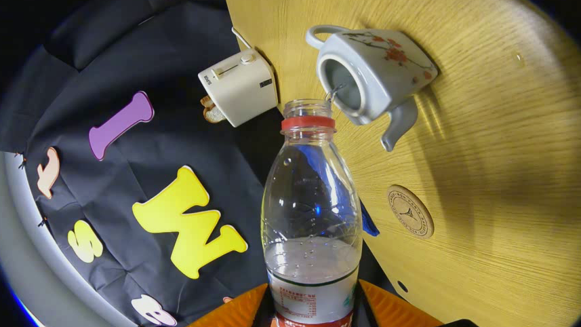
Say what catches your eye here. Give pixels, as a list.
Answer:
- tilted water bottle (310, 231)
- open teapot (372, 75)

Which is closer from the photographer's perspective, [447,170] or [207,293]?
[447,170]

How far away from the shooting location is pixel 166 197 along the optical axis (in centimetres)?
58.7

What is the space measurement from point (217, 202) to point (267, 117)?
1.030 feet

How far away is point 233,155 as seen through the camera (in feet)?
1.981

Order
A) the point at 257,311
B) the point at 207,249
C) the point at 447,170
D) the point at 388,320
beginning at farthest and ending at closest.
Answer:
the point at 207,249, the point at 447,170, the point at 257,311, the point at 388,320

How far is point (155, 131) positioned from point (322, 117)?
67.3 centimetres

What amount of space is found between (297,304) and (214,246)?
57.8cm

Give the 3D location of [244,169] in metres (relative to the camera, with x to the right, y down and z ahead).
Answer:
(-0.130, 0.018, 0.600)

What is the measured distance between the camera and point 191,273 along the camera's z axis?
0.576m

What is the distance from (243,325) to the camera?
0.250ft

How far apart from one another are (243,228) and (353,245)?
54.0 centimetres

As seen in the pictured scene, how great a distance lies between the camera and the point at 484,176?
0.118m

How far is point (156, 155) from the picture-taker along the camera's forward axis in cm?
59.4

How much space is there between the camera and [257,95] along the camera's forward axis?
46.4 centimetres

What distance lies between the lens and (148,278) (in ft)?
1.920

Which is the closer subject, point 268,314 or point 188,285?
point 268,314

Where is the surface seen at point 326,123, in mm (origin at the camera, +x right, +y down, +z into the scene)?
(19, -25, 114)
